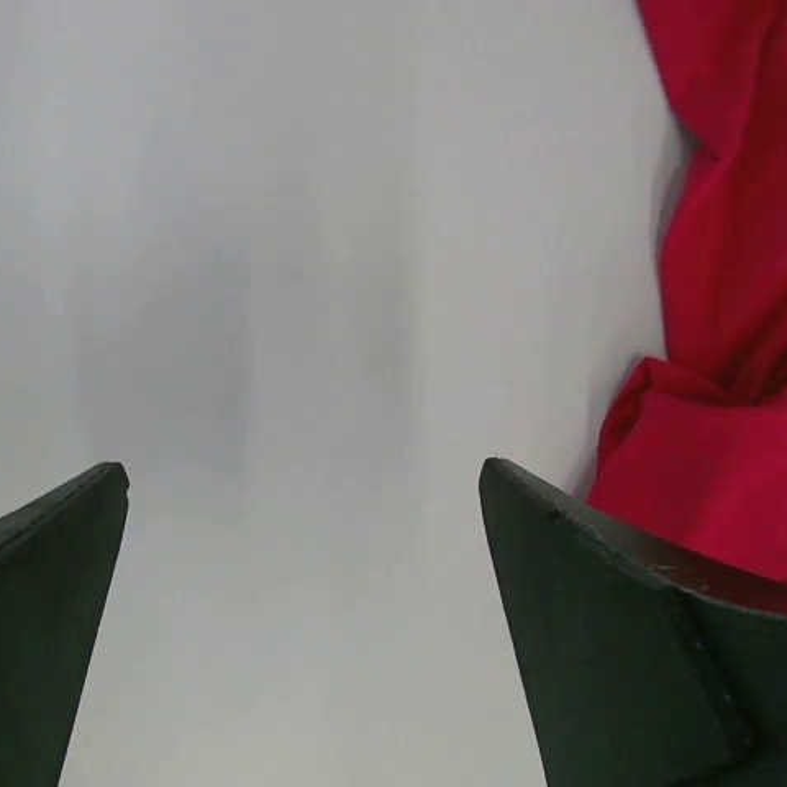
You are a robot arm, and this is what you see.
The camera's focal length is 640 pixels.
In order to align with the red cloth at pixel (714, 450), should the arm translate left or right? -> right
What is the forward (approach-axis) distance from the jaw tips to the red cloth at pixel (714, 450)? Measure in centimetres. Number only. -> 7.8
